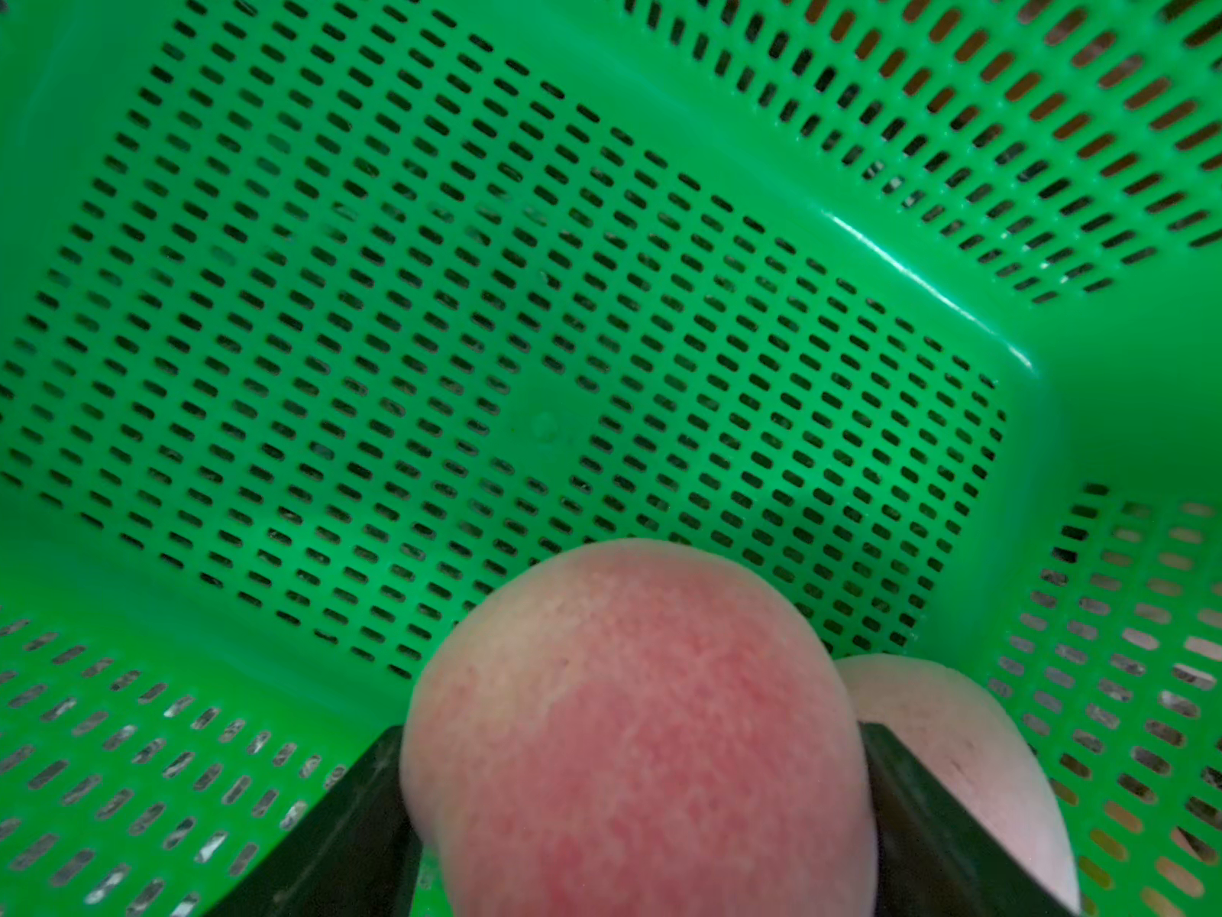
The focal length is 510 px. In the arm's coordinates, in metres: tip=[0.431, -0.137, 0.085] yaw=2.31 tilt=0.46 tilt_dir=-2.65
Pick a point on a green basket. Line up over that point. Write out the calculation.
Green basket: pixel (460, 317)
Going straight down, the gripper lands at: (609, 624)
Gap right in the picture: about -0.042 m
Gap up in the picture: about 0.087 m
Picture right, in the arm's axes = (cos(yaw), sin(yaw)) = (cos(2.31), sin(2.31)) = (-0.674, 0.739)
Picture up, in the arm's axes = (-sin(yaw), cos(yaw)) = (-0.739, -0.674)
Move = gap right * picture right + gap up * picture up = -0.042 * (-0.674, 0.739) + 0.087 * (-0.739, -0.674) = (-0.036, -0.090) m
Target = tip + move = (0.431, -0.137) + (-0.036, -0.090) = (0.395, -0.227) m
Length of the move = sqrt((-0.036)^2 + (-0.090)^2) = 0.097 m
Lined up to begin with (within 0.02 m)? 0.097 >= 0.02, so no
